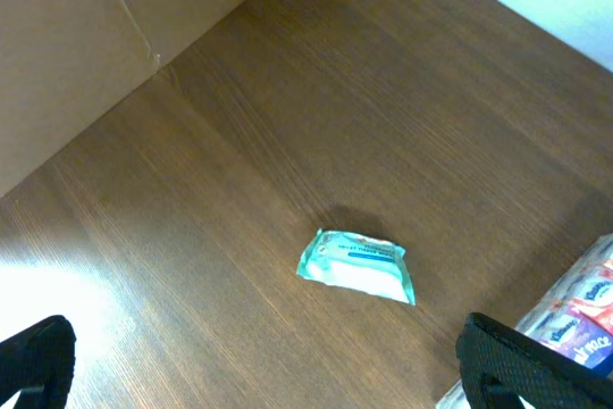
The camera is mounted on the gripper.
How much farther forward along the gripper's pointing direction is the teal wipes packet than the fingertips? (Unit: inches)
Answer:
~10.0 in
What's the fingertip-to-target distance if the target is the long Kleenex tissue pack at (x=582, y=322)? (Unit: inches)
Answer:
~15.1 in
How much do the fingers need to go left or right to get in line with the teal wipes packet? (Unit: inches)
Answer:
Right: 2.9 in
